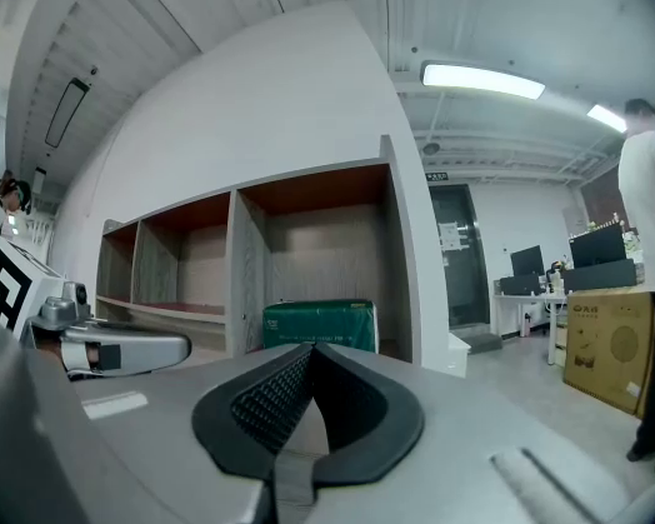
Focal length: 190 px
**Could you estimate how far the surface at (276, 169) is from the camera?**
Maybe 41.4 cm.

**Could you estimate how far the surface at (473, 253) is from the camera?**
Maybe 244.1 cm.

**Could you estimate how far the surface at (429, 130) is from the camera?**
Maybe 187.3 cm.

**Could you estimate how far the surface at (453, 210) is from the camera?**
Maybe 261.3 cm.

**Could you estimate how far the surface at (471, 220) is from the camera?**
Maybe 251.3 cm.

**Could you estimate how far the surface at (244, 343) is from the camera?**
Maybe 27.3 cm.

